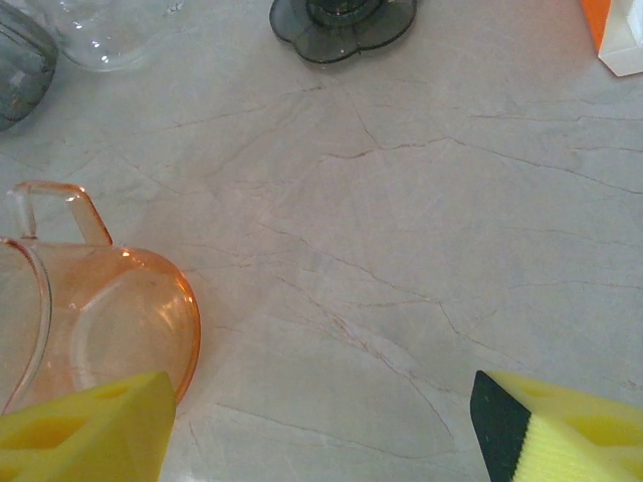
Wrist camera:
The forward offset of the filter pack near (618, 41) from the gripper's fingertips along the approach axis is 5.6 in.
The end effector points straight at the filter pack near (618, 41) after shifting 5.5 in to the right and 3.0 in up.
